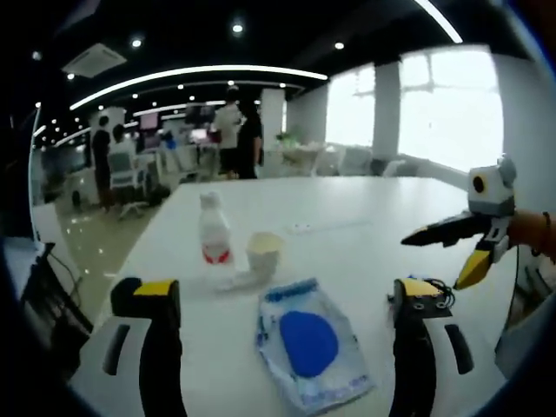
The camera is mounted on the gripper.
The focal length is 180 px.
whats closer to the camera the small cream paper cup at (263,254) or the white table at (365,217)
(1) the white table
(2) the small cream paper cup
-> (2)
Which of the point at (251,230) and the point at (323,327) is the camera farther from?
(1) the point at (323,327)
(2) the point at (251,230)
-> (2)
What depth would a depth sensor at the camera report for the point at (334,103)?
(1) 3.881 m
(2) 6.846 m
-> (1)
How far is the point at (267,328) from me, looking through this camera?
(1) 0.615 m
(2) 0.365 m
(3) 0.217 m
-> (3)
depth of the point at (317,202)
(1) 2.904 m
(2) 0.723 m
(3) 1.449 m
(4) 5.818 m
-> (2)
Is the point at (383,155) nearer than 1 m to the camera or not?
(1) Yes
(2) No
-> (2)
